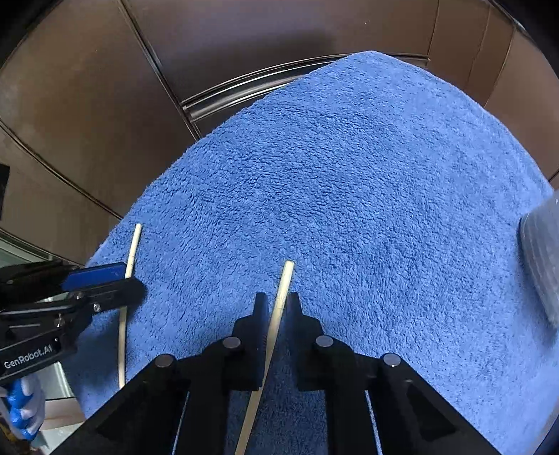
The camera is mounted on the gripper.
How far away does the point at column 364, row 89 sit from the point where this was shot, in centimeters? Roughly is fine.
19 centimeters

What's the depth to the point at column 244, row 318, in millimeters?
96 millimeters

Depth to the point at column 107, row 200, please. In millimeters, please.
359 millimeters

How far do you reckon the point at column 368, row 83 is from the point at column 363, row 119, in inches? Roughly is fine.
3 inches

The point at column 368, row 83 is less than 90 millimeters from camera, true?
No

